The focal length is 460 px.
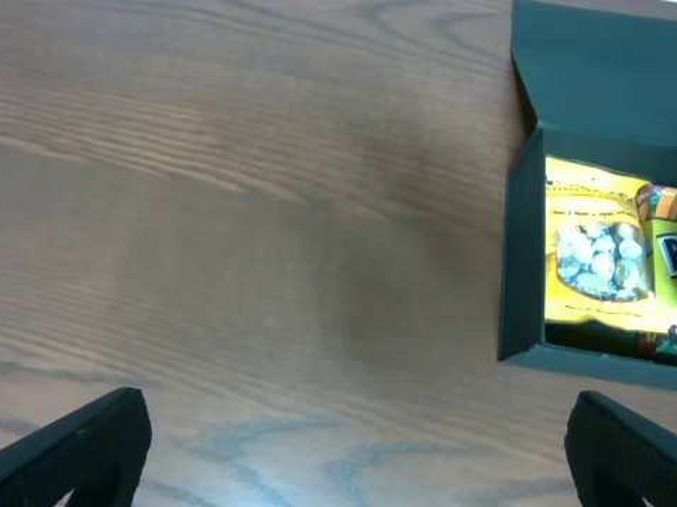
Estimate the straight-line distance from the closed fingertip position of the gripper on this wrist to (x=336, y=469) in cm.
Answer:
28.3

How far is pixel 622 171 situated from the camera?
1.297 ft

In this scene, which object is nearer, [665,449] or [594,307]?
[665,449]

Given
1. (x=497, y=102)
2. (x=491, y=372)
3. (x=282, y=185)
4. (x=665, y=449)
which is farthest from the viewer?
(x=497, y=102)

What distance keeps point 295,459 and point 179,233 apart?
0.218 metres

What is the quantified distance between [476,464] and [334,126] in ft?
1.077

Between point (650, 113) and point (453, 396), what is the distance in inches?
12.14

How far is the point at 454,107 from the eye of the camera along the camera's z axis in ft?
1.526

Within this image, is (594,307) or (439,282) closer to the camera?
(594,307)

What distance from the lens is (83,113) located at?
463 mm

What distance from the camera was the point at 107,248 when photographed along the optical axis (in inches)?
16.20

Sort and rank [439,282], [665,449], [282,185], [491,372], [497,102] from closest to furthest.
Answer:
[665,449], [491,372], [439,282], [282,185], [497,102]

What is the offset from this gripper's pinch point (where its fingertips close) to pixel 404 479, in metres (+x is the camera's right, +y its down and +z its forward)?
(0.047, 0.137, 0.248)

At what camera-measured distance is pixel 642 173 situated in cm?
39.4

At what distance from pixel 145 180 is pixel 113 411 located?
0.388 metres

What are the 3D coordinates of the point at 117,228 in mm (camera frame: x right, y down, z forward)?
(-198, -22, 418)

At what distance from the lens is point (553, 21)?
20.00 inches

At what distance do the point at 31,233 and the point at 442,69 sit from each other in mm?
429

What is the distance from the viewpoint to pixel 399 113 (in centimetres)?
46.3

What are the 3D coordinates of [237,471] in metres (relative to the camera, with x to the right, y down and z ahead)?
(-0.076, 0.164, 0.346)

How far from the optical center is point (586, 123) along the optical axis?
373 mm

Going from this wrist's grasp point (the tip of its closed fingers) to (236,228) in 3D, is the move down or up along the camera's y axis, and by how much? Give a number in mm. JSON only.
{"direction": "up", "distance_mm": 56}

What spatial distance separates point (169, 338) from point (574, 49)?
510 millimetres

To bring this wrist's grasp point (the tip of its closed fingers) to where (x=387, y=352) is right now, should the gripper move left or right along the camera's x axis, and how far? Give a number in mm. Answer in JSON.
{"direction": "right", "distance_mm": 38}

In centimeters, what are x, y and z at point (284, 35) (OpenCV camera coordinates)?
(-5.9, -23.8, 50.0)

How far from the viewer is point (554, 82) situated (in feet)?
1.414
